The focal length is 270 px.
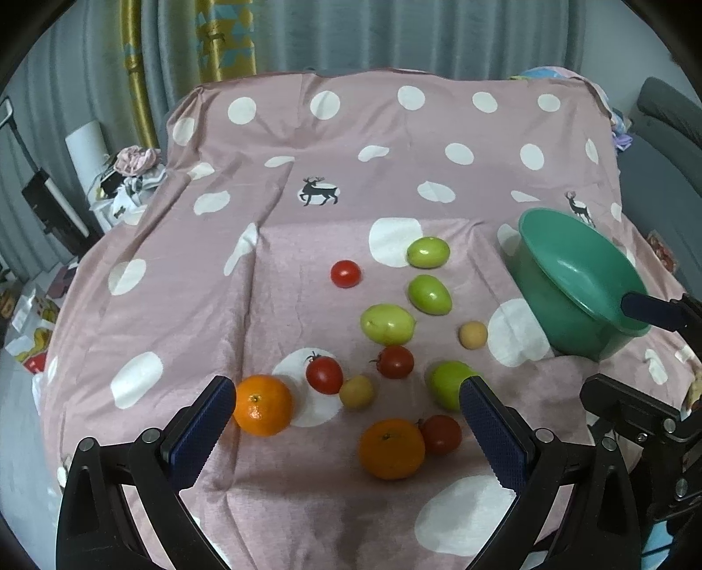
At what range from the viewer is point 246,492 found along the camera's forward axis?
130 millimetres

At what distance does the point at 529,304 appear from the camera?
228mm

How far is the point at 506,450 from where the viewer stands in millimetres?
64

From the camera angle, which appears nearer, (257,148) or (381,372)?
(381,372)

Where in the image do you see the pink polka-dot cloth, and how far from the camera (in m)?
(198, 316), 0.255 m

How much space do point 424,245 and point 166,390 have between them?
29.4 centimetres

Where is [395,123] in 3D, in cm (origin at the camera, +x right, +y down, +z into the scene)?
(10.6, -39.8, 51.3)

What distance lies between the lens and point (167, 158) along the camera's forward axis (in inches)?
19.00

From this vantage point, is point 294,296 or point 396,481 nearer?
point 396,481

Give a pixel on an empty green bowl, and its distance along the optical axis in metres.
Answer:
[575, 281], 0.286 metres

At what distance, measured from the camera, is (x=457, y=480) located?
0.436ft

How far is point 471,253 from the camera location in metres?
0.298

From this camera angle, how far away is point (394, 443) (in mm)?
148

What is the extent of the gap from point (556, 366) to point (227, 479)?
0.875ft

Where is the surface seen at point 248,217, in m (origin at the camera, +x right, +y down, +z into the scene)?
(-0.150, -0.123, 0.370)

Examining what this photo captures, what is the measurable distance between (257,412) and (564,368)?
0.799 feet

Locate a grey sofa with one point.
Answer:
[667,145]

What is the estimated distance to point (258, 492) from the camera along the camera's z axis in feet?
0.432

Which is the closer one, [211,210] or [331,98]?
[211,210]

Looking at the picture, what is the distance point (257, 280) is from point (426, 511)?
0.837 ft
